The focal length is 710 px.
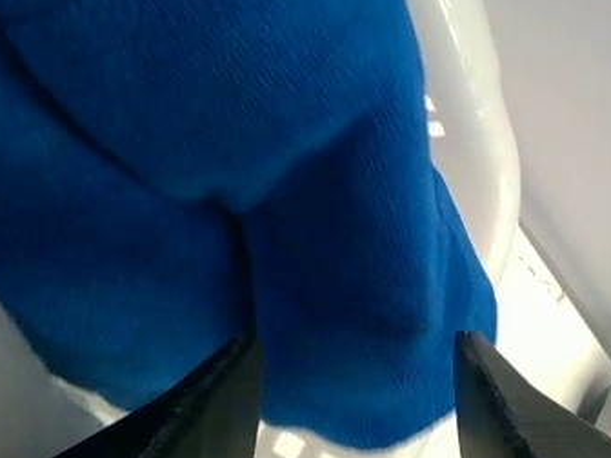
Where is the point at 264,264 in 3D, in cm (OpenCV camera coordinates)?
(-0.9, 0.8, 15.9)

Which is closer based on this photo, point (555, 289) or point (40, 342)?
point (40, 342)

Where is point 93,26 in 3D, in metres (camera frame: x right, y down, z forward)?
(-0.031, -0.030, 0.110)

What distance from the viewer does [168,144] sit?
0.128 meters

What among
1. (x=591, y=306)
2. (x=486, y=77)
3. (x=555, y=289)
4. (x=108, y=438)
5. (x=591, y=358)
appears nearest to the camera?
(x=108, y=438)

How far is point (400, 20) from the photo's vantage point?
125mm

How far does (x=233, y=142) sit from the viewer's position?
0.412 ft

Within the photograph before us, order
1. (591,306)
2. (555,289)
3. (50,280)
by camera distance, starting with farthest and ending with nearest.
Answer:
1. (591,306)
2. (555,289)
3. (50,280)

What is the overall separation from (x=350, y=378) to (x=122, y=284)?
0.177ft

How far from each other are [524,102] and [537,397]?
28.2 cm

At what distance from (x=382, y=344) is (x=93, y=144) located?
0.071 m

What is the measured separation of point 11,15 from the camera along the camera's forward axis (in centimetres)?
11.2

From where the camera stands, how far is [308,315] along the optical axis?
6.24 inches

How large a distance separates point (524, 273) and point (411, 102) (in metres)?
0.413

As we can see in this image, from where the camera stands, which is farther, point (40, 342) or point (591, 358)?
point (591, 358)

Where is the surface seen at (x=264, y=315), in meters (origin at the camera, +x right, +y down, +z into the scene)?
(-0.009, 0.020, 0.166)

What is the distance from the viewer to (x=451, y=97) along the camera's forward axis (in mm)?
181

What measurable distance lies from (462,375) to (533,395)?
0.022m

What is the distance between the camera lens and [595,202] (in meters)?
0.433

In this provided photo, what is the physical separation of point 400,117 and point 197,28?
4.0 cm

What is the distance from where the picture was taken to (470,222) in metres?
0.204

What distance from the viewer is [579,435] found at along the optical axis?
0.086 meters

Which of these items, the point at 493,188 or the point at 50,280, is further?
the point at 493,188
